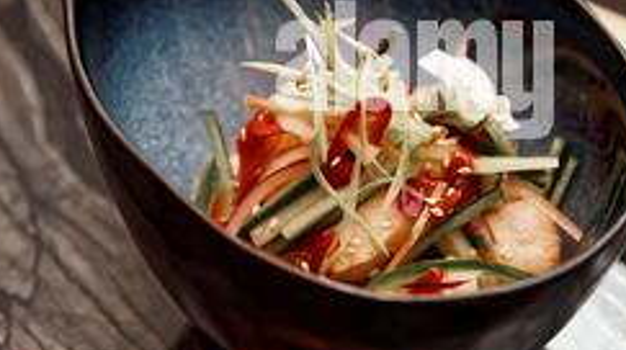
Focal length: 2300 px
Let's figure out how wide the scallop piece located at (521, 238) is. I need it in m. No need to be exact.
0.02 metres
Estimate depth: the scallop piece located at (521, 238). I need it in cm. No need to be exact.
54 centimetres
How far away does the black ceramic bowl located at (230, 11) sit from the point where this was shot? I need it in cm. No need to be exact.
60 centimetres
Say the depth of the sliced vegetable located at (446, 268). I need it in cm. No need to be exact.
53 centimetres
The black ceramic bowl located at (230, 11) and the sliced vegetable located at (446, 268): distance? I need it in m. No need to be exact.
0.11 metres
